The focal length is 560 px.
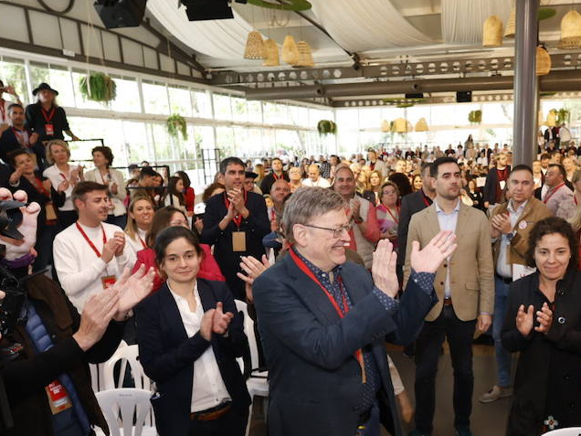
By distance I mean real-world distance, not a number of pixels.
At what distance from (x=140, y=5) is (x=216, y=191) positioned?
433 cm

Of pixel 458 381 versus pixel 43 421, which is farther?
pixel 458 381

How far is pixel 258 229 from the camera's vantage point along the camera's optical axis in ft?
15.9

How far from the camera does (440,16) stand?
13888mm

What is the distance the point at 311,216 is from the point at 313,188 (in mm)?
102

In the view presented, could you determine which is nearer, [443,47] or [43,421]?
[43,421]

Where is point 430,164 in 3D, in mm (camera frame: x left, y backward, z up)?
(-1217, -4794, 459)

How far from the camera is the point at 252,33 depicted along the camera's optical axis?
8.58 metres

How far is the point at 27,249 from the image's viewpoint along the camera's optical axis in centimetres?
370

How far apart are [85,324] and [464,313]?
227cm

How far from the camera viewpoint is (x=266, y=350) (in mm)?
1891

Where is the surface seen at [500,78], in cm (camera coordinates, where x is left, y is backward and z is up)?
(-647, -1705, 428)

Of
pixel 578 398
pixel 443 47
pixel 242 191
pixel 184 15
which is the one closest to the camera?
pixel 578 398

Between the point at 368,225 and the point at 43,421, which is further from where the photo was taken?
the point at 368,225

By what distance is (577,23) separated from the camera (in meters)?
6.58

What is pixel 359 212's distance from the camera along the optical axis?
5154 mm

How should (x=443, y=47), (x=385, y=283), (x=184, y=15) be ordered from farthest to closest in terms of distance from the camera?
1. (x=443, y=47)
2. (x=184, y=15)
3. (x=385, y=283)

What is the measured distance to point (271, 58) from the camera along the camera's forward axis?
9.43m

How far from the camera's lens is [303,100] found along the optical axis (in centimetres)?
2408

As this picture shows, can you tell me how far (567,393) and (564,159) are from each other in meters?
8.38

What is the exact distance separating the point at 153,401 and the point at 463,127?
86.8 ft

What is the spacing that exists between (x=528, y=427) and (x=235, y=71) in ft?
61.0

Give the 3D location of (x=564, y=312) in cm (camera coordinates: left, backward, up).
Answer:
(-128, -243, -43)
